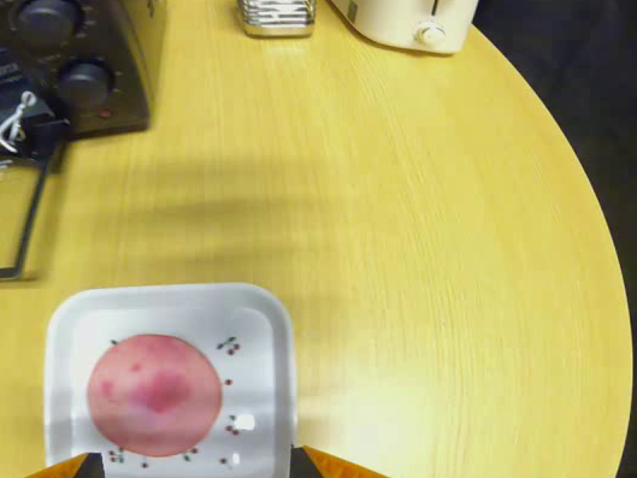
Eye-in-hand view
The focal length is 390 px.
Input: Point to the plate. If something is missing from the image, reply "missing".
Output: (72, 329)
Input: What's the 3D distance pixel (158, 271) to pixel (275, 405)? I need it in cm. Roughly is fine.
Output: 12 centimetres.
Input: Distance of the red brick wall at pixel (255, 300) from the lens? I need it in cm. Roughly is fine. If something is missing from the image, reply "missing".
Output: missing
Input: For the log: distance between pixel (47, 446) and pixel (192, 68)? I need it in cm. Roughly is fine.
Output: 38 centimetres.
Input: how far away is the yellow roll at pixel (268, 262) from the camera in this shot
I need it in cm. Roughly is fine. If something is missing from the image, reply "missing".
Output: missing
